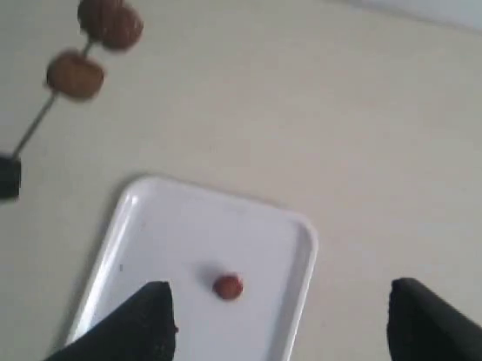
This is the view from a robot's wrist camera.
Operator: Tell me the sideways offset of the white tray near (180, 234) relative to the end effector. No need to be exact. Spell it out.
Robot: Nine centimetres left.
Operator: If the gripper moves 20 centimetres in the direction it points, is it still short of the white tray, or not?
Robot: Yep.
